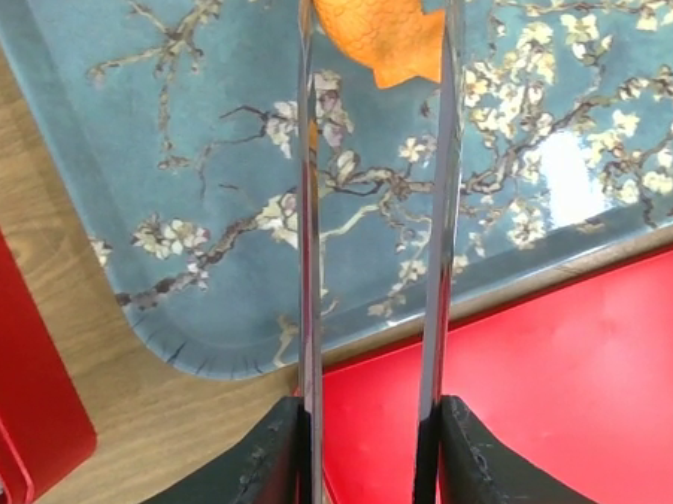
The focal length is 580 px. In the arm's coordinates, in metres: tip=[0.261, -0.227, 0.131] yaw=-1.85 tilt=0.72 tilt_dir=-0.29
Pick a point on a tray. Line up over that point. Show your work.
Tray: pixel (633, 105)
Going straight down, the gripper lands at: (373, 339)
Gap right in the picture: about 0.112 m
Gap up in the picture: about 0.100 m
Picture right, in the arm's axes = (cos(yaw), sin(yaw)) = (cos(-1.85), sin(-1.85)) = (-0.276, -0.961)
Picture up, in the arm's axes = (-sin(yaw), cos(yaw)) = (0.961, -0.276)
Move = gap right * picture right + gap up * picture up = 0.112 * (-0.276, -0.961) + 0.100 * (0.961, -0.276) = (0.065, -0.135) m
New position = tip + move = (0.261, -0.227) + (0.065, -0.135) = (0.326, -0.362) m
Length of the move = sqrt(0.065^2 + (-0.135)^2) = 0.150 m
Lined up to begin with (within 0.02 m)? 0.150 >= 0.02, so no
